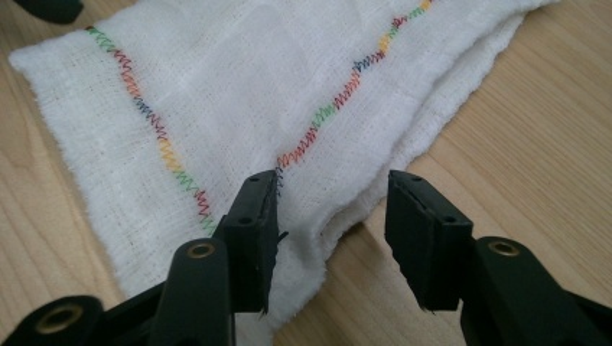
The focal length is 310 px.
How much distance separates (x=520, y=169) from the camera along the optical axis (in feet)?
0.448

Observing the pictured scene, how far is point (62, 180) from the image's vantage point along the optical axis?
0.359 feet

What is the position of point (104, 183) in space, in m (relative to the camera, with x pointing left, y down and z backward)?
(0.060, 0.003, -0.093)

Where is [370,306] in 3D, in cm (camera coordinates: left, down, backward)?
(-2.2, 4.5, -10.6)

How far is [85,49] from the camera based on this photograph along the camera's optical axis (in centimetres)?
10.4

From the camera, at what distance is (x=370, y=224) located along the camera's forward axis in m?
0.108

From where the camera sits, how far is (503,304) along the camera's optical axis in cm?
5.0

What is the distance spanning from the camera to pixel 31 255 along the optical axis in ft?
0.328

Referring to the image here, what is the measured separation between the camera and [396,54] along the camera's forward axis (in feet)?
0.484

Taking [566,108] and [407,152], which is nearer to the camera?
[407,152]

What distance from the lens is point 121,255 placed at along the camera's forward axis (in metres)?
0.089

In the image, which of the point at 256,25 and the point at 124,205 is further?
the point at 256,25

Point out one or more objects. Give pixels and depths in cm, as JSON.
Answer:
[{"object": "coloured zigzag stitching", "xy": [344, 95], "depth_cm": 12.2}]

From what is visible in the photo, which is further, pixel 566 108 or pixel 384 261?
pixel 566 108

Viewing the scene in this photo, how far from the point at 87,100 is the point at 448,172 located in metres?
0.135

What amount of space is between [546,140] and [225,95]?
14.5cm

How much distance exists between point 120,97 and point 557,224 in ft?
0.565

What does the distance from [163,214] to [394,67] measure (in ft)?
0.368
